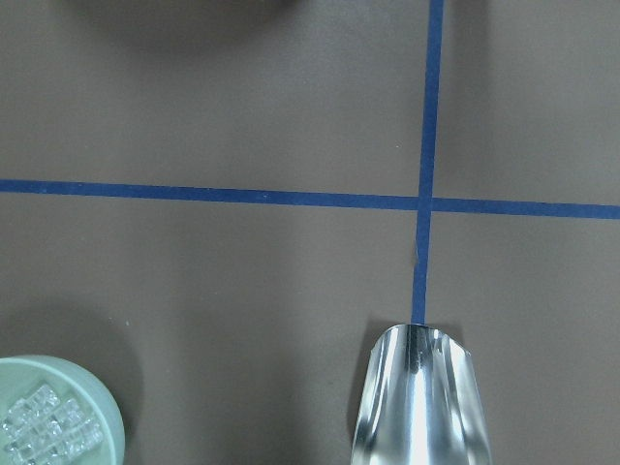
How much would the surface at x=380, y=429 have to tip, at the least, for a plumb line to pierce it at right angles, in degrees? 18
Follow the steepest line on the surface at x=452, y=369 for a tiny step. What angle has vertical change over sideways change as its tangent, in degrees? 21
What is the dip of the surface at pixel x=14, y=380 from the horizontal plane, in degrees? 10
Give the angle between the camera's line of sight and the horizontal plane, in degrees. 86
